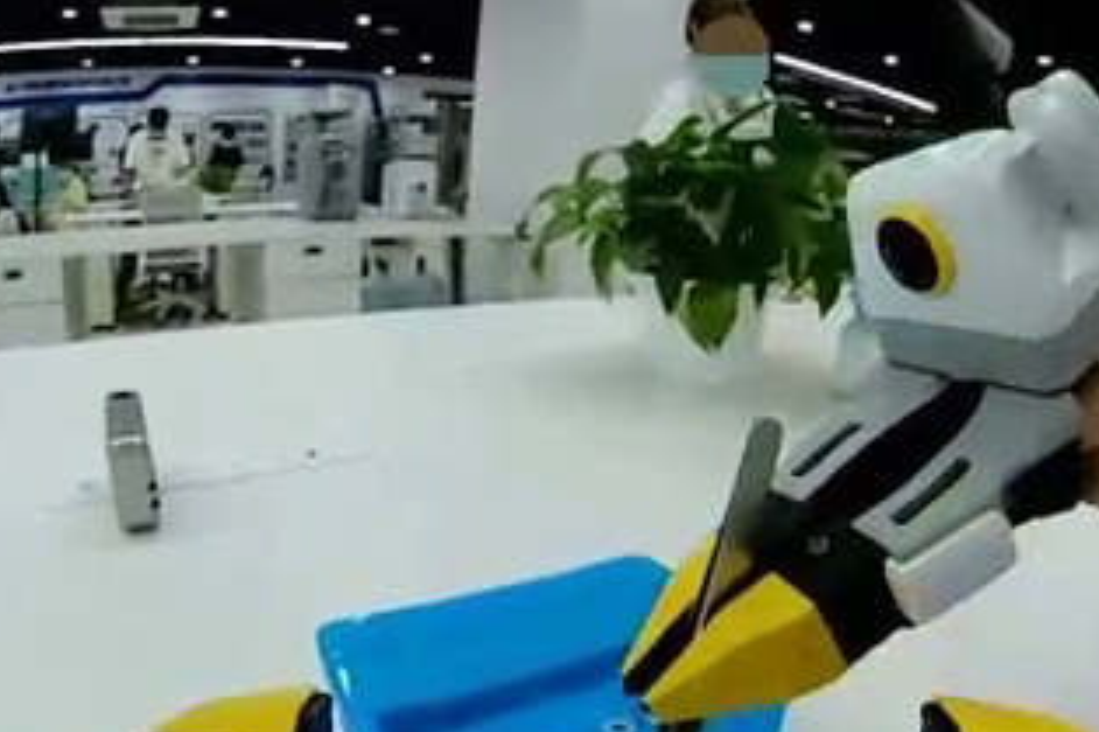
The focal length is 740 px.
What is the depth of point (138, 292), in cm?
397.8
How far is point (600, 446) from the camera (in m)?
0.642
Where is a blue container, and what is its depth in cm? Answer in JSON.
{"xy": [491, 716], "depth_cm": 29.2}
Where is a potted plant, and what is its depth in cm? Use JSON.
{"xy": [722, 215], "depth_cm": 70.2}
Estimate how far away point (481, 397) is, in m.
0.758
